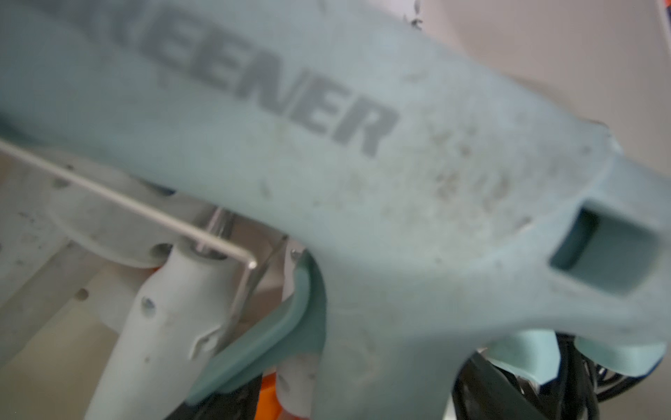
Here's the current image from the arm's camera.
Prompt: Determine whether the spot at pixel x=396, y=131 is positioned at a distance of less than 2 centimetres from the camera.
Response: No

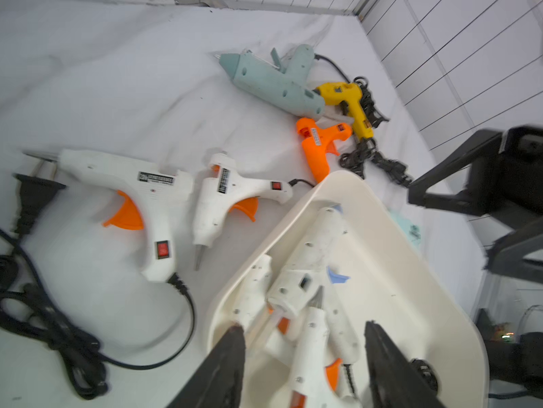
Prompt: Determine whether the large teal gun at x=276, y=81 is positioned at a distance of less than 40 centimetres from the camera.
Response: Yes

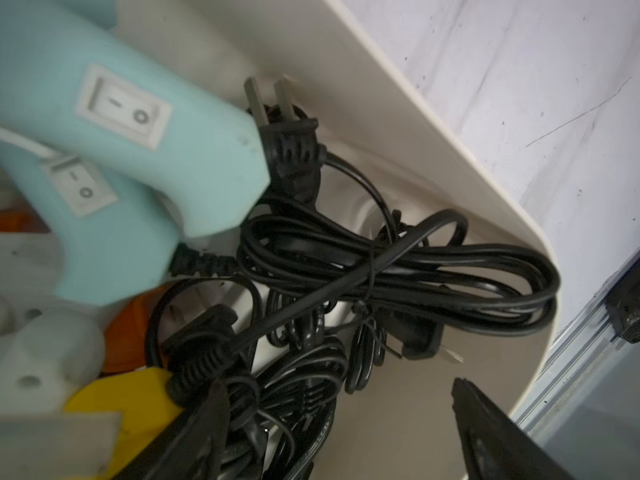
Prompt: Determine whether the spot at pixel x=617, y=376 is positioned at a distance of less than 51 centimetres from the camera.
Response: Yes

